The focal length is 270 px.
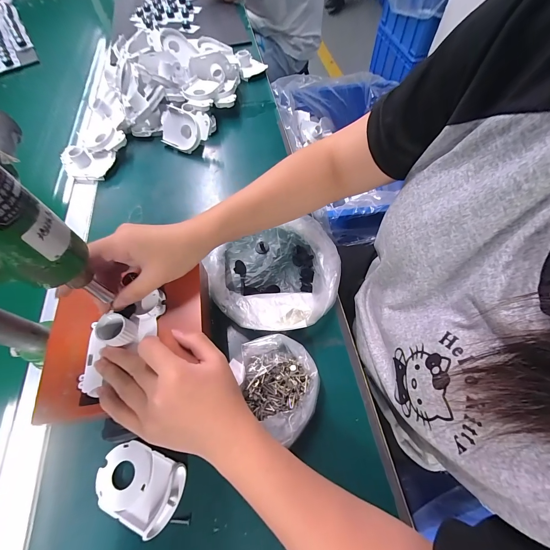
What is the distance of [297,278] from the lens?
0.369 m

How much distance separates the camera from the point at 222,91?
529 mm

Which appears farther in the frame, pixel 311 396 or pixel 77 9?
pixel 77 9

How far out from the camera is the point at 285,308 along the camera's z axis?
0.317 metres

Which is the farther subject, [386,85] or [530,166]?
[386,85]

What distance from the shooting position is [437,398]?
20.8 cm

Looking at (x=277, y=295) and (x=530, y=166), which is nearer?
(x=530, y=166)

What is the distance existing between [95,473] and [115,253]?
0.222 m

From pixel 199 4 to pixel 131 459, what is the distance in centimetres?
110.8

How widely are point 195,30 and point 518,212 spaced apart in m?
0.895

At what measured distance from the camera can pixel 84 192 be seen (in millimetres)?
472

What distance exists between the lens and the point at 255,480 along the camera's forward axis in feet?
0.679

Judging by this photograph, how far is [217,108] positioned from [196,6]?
0.521m

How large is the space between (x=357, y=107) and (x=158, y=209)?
0.768 metres

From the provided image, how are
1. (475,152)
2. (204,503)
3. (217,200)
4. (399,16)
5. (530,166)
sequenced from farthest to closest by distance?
(399,16)
(217,200)
(204,503)
(475,152)
(530,166)

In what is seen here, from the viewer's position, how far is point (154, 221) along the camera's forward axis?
43.0 cm

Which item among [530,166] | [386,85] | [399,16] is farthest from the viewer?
[399,16]

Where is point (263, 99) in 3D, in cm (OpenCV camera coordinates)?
(-2.5, -37.5, 57.6)

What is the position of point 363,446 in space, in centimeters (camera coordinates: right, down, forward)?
(9.5, 18.3, 28.7)

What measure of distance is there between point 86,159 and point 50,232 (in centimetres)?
40.0

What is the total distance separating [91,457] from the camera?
0.274 meters

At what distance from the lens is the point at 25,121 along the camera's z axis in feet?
2.424

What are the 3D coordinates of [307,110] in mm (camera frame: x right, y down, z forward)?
(106, -531, 869)
